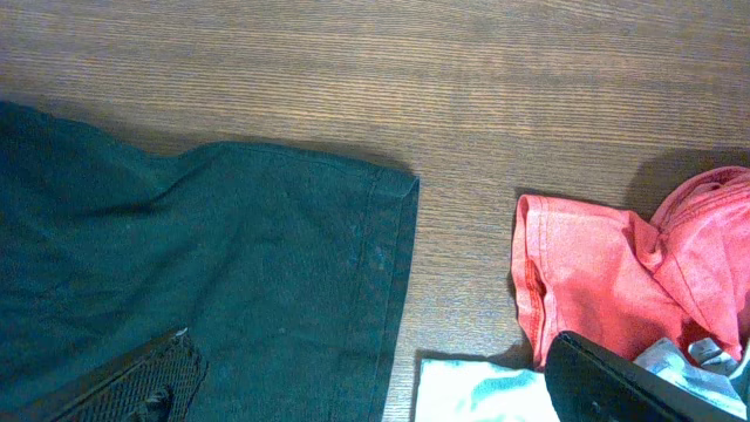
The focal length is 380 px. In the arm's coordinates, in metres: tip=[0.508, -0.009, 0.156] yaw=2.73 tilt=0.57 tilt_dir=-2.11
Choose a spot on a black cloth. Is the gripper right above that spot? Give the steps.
Black cloth: at (238, 240)
Going straight down, the gripper lands at: (352, 296)
Gap right in the image ≈ -0.075 m
Gap up in the image ≈ 0.035 m
Image right, in the arm's axes = (cos(yaw), sin(yaw)) = (cos(2.73), sin(2.73)) = (-0.916, 0.400)
Image up, in the arm's axes = (-sin(yaw), cos(yaw)) = (-0.400, -0.916)
Move = gap right × image right + gap up × image up = -0.075 × (-0.916, 0.400) + 0.035 × (-0.400, -0.916) = (0.055, -0.062) m
New position = tip + move = (0.508, -0.009) + (0.055, -0.062) = (0.563, -0.071) m
Distance to move = √(0.055² + (-0.062)²) = 0.083 m
Lined up (within 0.02 m)? 0.083 ≥ 0.02, so no
